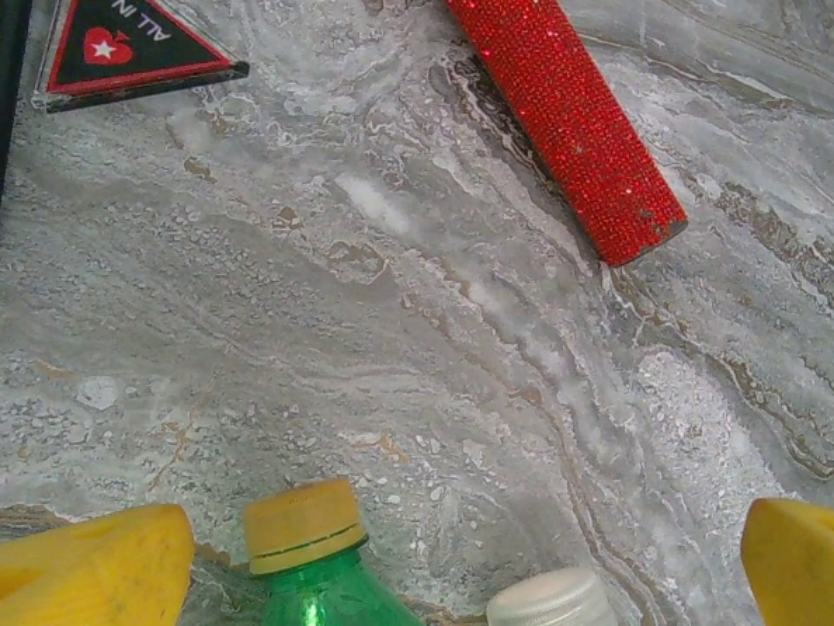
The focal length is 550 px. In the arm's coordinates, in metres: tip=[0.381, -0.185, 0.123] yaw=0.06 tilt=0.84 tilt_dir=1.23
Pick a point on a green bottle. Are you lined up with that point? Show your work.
Green bottle: at (326, 614)
Going straight down, the gripper lands at: (367, 520)
Offset right in the image ≈ -0.010 m
Offset up in the image ≈ -0.021 m
Image right, in the arm's axes = (cos(yaw), sin(yaw)) = (cos(0.06), sin(0.06)) = (0.998, 0.060)
Image up, in the arm's axes = (-sin(yaw), cos(yaw)) = (-0.060, 0.998)
Move = offset right × image right + offset up × image up = -0.010 × (0.998, 0.060) + (-0.021) × (-0.060, 0.998) = (-0.009, -0.022) m
Target = tip + move = (0.381, -0.185) + (-0.009, -0.022) = (0.372, -0.207) m
Distance to move = √((-0.009)² + (-0.022)²) = 0.024 m
Lined up (within 0.02 m)? 0.024 ≥ 0.02, so no
